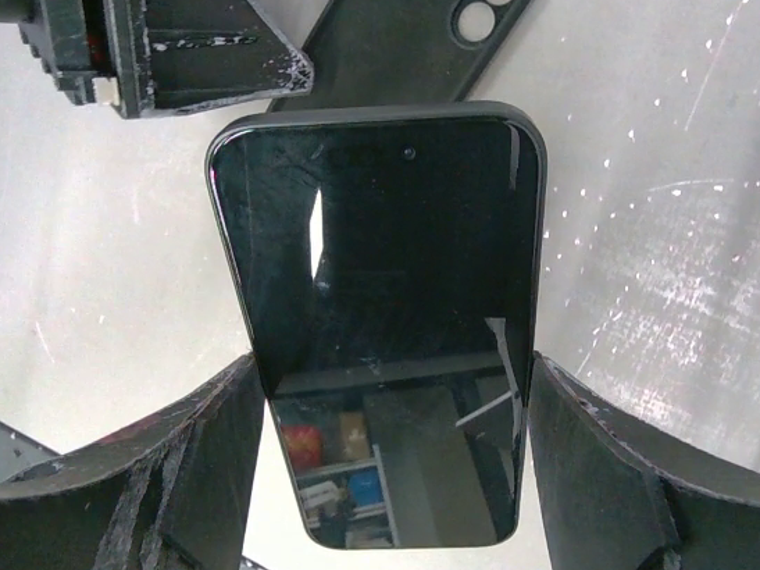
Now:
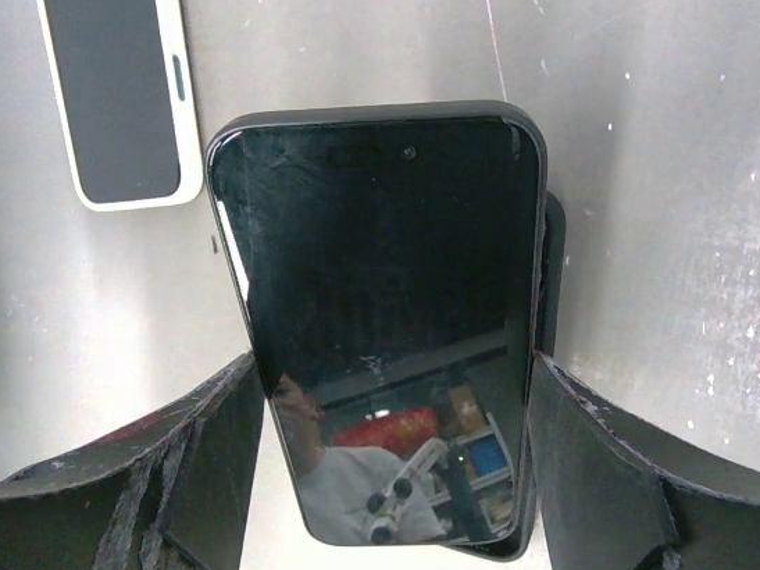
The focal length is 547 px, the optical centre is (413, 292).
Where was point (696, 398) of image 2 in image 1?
hidden
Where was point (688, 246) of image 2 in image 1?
hidden
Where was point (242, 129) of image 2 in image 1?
moved
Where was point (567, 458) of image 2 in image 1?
on the gripper
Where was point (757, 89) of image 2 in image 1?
[584, 54]
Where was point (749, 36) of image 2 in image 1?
[585, 14]
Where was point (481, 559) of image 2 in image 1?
hidden
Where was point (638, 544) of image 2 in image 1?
on the gripper
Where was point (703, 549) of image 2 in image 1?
on the gripper
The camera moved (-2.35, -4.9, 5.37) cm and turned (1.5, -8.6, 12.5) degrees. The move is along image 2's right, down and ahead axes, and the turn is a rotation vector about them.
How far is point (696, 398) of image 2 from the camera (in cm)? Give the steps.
In image 1: hidden, so can't triangulate
Estimated depth ~ 19.0 cm
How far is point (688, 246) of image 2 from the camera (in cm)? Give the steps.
In image 1: hidden, so can't triangulate
Estimated depth ~ 18.2 cm
